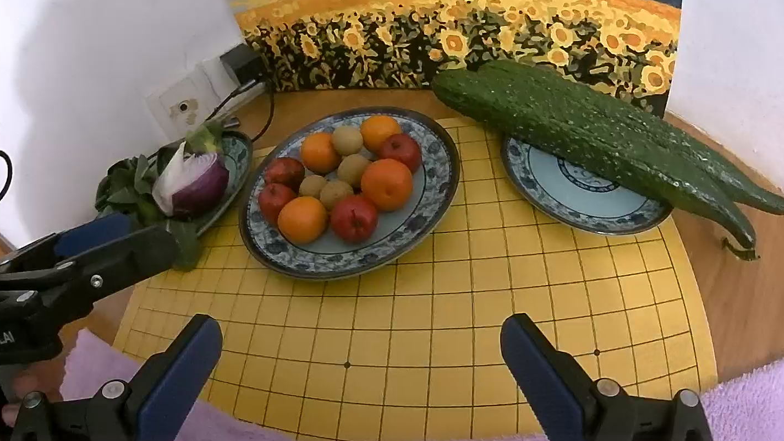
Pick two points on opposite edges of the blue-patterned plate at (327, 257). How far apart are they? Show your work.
Actual size: about 17.6 cm
Opposite edges: (244, 242), (453, 144)
Apparent size = sqrt((453 - 244)^2 + (242 - 144)^2) = 231 px
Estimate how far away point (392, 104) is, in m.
0.349
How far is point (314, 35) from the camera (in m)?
0.350
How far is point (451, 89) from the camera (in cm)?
24.6
